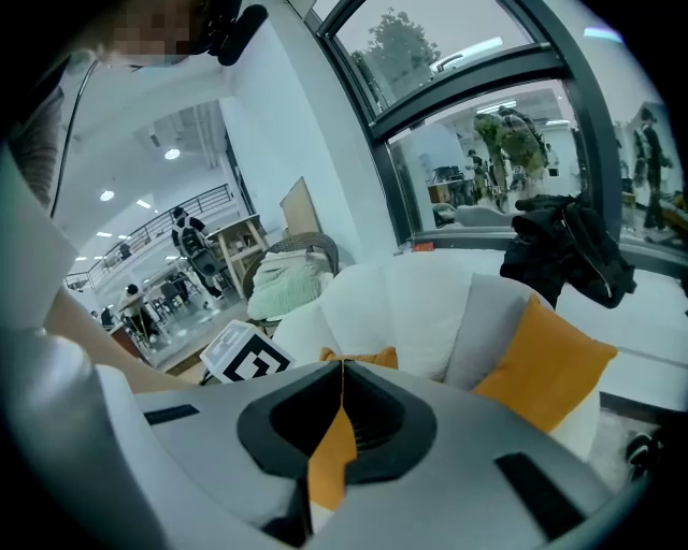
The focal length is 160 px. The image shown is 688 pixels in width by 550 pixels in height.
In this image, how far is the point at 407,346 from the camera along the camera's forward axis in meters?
0.41

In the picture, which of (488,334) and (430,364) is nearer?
(488,334)

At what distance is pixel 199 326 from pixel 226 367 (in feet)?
6.91

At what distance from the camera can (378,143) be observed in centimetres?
70.3

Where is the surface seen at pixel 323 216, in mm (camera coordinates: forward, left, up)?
(913, 126, 368)

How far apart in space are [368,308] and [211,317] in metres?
1.95

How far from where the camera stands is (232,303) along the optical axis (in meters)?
1.68

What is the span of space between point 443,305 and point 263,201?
2188 mm

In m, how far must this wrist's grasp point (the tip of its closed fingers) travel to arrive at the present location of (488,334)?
0.36

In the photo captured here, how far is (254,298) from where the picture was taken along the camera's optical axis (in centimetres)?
66.9

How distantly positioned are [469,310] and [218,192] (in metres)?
7.52

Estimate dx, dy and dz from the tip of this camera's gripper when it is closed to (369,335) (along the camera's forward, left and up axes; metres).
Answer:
(0.351, -0.080, -0.113)

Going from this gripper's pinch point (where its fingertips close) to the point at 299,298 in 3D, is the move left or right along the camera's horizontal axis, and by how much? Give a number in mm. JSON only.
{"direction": "left", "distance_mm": 159}

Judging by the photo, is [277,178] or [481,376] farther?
[277,178]

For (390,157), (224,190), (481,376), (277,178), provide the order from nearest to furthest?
(481,376), (390,157), (277,178), (224,190)

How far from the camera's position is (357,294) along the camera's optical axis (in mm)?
493

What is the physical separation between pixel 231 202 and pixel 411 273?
23.301 ft

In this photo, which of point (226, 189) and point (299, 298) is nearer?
point (299, 298)

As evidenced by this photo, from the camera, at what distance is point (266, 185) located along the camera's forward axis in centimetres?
149.0

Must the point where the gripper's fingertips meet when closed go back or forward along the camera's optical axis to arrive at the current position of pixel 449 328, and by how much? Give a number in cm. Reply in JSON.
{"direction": "forward", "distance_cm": 24.7}

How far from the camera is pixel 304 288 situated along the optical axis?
23.29 inches

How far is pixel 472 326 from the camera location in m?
0.31

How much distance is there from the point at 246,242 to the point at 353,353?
2.13 m

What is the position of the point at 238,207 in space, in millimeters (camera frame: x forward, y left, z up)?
(5095, 3931, 2638)

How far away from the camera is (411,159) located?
0.83m

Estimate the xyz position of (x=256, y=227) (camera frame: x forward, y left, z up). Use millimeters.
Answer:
(1789, 1073, 633)

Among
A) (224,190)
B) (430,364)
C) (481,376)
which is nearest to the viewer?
(481,376)
